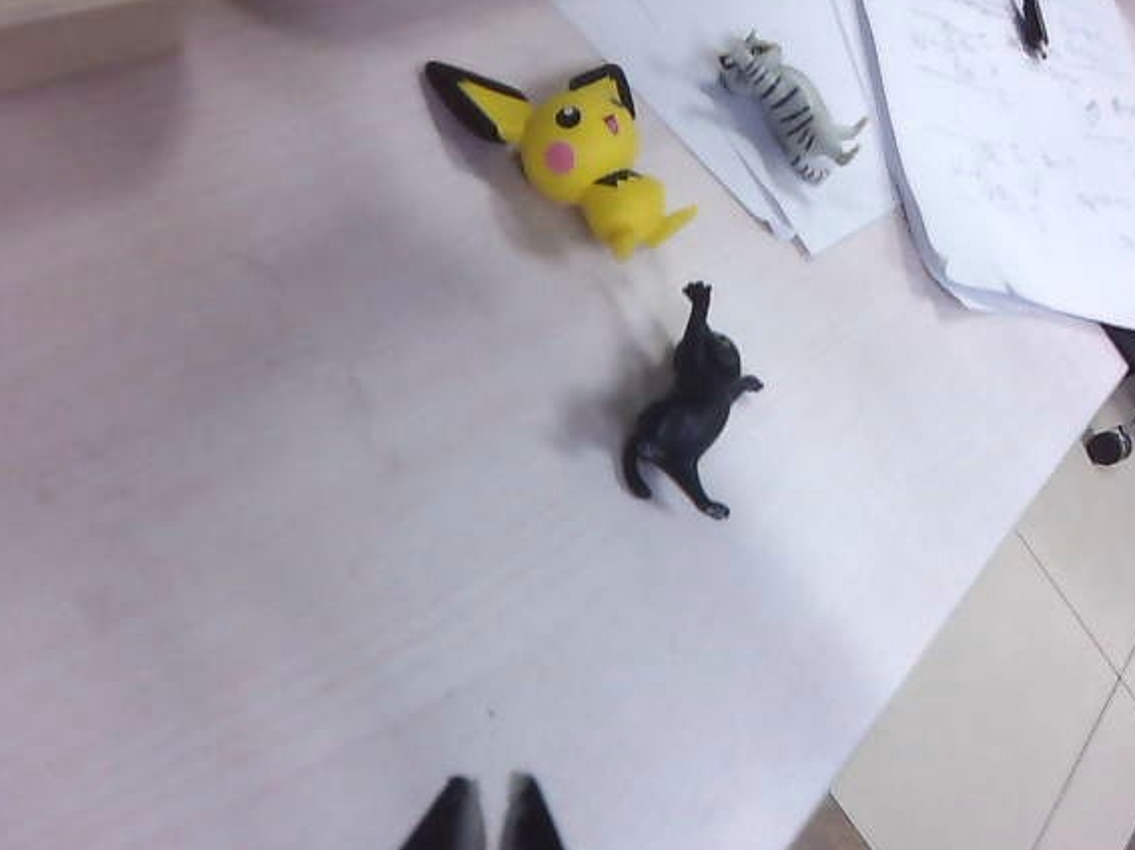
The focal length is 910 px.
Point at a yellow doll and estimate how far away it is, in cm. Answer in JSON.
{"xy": [580, 145], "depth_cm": 24.5}
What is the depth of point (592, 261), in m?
0.259
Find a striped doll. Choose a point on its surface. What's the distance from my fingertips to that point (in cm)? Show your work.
Where the fingertips would meet: at (497, 808), depth ≈ 9.5 cm
Striped doll: at (791, 107), depth ≈ 30.9 cm
Forward = object depth - fingertip depth = 30.9 - 9.5 = 21.4 cm
Right of the fingertips ≈ 7.8 cm
Down from the fingertips ≈ -15.2 cm
Total distance = √(forward² + right² + down²) = √(21.4² + 7.8² + (-15.2)²) = 27.4 cm
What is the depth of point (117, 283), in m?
0.193
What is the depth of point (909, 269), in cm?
33.3
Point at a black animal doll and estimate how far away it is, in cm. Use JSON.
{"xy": [690, 411], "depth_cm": 23.8}
